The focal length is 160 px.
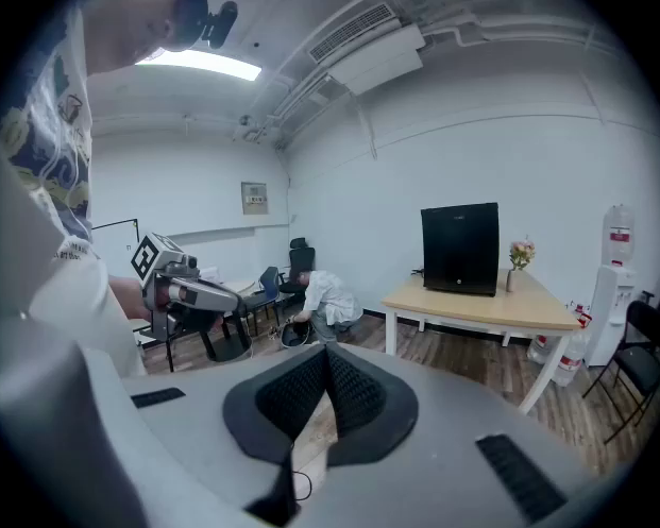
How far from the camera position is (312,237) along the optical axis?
2675mm

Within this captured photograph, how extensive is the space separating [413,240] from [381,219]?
1.506 feet

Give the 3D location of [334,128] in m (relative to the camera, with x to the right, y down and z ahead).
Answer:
(0.066, -1.970, 1.931)

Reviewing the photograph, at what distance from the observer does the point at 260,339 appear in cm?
177.1

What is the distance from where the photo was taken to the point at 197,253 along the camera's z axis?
1.892m

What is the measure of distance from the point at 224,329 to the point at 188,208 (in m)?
1.735

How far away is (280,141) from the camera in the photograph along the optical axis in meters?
2.519

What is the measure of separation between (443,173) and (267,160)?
2.765m

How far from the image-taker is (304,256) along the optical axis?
270.8 centimetres

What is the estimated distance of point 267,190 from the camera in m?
2.591

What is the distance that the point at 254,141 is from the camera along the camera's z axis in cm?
228.8

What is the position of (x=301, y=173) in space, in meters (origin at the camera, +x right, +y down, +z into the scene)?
(-0.494, -1.567, 2.562)

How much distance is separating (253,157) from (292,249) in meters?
1.778

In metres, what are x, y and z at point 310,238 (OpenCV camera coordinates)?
(-0.326, -0.435, 2.716)

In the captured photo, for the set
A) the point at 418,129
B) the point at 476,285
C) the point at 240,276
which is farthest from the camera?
the point at 240,276

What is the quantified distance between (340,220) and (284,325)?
1.594m

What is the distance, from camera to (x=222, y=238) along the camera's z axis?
2.151m

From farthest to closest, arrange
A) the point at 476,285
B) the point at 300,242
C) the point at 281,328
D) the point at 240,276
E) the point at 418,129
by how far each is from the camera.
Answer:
1. the point at 300,242
2. the point at 240,276
3. the point at 281,328
4. the point at 418,129
5. the point at 476,285

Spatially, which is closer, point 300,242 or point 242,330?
point 242,330

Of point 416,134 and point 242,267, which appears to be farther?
point 242,267

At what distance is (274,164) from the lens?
263.7 cm

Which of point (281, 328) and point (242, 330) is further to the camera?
point (281, 328)

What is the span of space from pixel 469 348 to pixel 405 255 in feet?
3.859
